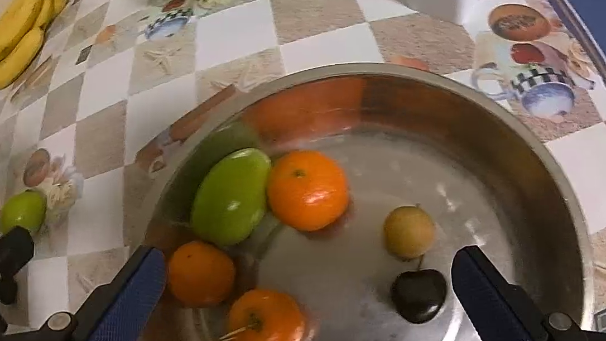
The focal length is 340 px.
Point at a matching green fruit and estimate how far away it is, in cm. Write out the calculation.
Location: (231, 197)
Edge pixels: (209, 242), (259, 149)
Apparent span = √((259 − 209)² + (242 − 149)²) = 106 px
Physical span ≈ 5.5 cm
Distance = focal length × physical span / apparent span = 340 × 5.5 / 106 = 17.6 cm
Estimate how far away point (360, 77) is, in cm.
17.4
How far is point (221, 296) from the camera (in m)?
0.16
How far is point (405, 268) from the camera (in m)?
0.16
